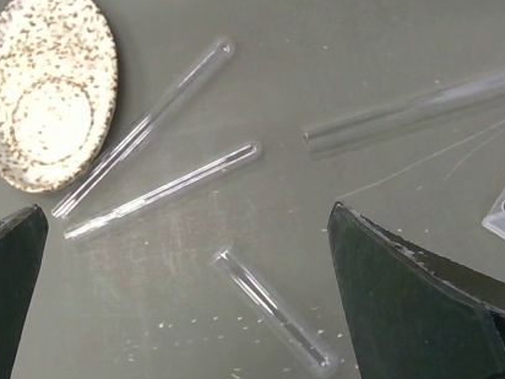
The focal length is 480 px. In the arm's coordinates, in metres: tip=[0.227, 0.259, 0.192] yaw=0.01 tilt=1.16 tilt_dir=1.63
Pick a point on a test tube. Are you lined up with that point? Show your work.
Test tube: at (305, 344)
Going straight down, the gripper lands at: (218, 261)
Gap right in the picture ~ 0.054 m
Gap up in the picture ~ -0.052 m
Picture right, in the arm's axes = (cos(yaw), sin(yaw)) = (cos(0.01), sin(0.01)) = (1.000, 0.010)
Picture up, in the arm's axes = (-sin(yaw), cos(yaw)) = (-0.010, 1.000)
Move = gap right * picture right + gap up * picture up = 0.054 * (1.000, 0.010) + (-0.052) * (-0.010, 1.000) = (0.055, -0.051) m
Target = tip + move = (0.227, 0.259) + (0.055, -0.051) = (0.282, 0.208) m
Length of the move = sqrt(0.055**2 + (-0.051)**2) = 0.075 m
Lined up (within 0.02 m)? 0.075 >= 0.02, so no
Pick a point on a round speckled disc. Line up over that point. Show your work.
Round speckled disc: at (47, 64)
Going straight down, the gripper lands at: (218, 261)
Gap right in the picture ~ -0.133 m
Gap up in the picture ~ 0.150 m
Picture right, in the arm's axes = (cos(yaw), sin(yaw)) = (cos(0.01), sin(0.01)) = (1.000, 0.010)
Picture up, in the arm's axes = (-sin(yaw), cos(yaw)) = (-0.010, 1.000)
Move = gap right * picture right + gap up * picture up = -0.133 * (1.000, 0.010) + 0.150 * (-0.010, 1.000) = (-0.135, 0.149) m
Target = tip + move = (0.227, 0.259) + (-0.135, 0.149) = (0.092, 0.408) m
Length of the move = sqrt((-0.135)**2 + 0.149**2) = 0.201 m
Lined up already (within 0.02 m)? 0.201 >= 0.02, so no
